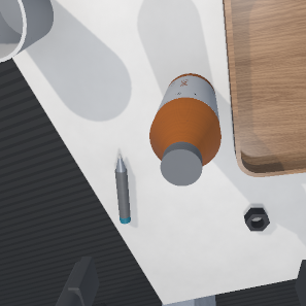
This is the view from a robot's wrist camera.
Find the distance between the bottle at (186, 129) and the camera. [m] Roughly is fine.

Approx. 0.22 meters.

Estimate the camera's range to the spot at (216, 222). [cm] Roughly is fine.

Approx. 44 centimeters.

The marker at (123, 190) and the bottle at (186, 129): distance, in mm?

Approx. 220 millimeters.

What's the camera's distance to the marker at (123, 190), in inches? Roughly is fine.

Approx. 16 inches.

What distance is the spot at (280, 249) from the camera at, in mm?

Approx. 443 millimeters.

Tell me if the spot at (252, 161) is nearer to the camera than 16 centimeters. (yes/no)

No.

